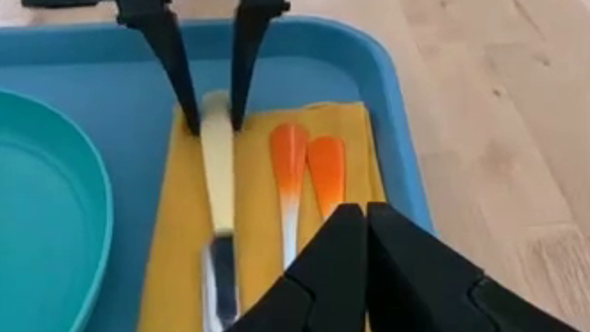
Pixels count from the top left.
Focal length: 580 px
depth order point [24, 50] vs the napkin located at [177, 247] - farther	Point [24, 50].
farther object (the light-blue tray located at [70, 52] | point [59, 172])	The light-blue tray located at [70, 52].
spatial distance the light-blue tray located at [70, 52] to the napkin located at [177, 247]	188mm.
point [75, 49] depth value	395mm.
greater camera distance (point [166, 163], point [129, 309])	Point [166, 163].
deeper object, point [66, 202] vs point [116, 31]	Point [116, 31].
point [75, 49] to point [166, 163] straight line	133mm.
